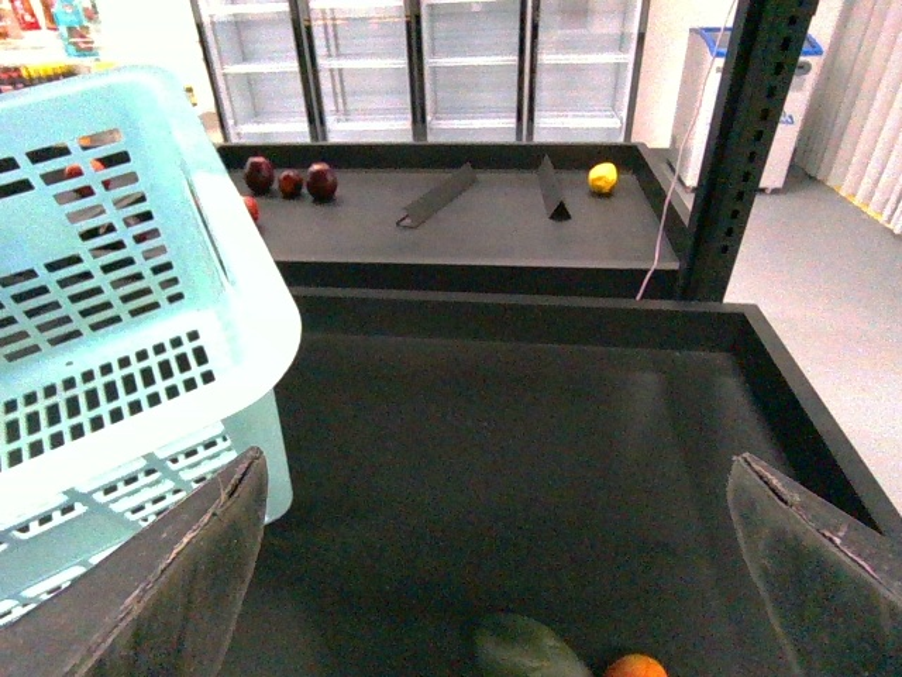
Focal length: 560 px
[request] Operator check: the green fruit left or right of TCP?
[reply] right
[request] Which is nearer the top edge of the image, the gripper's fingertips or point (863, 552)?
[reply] the gripper's fingertips
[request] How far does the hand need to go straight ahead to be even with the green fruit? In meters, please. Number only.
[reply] 0.181
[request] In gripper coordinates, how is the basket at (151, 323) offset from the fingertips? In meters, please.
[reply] left 0.244; down 0.135; forward 0.311
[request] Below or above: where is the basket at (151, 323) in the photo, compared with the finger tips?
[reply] above
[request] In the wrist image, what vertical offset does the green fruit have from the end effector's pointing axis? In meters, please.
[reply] down 0.350
